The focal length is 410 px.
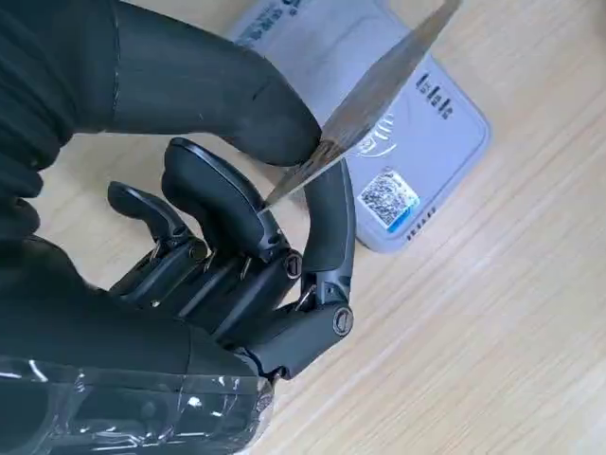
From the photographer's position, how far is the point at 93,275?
8.23 inches

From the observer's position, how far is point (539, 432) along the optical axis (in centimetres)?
28.6

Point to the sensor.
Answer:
(408, 141)

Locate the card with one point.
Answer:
(378, 89)

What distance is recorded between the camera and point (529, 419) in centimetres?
28.0

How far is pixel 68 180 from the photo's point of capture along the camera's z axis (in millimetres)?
198

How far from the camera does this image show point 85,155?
0.198m

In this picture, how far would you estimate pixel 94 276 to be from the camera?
0.686 feet
